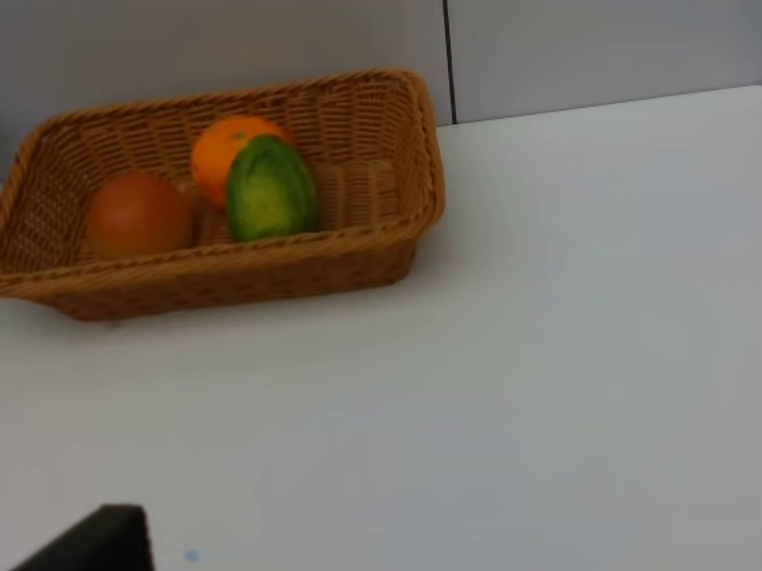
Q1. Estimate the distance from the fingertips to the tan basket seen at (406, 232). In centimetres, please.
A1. 38.9 centimeters

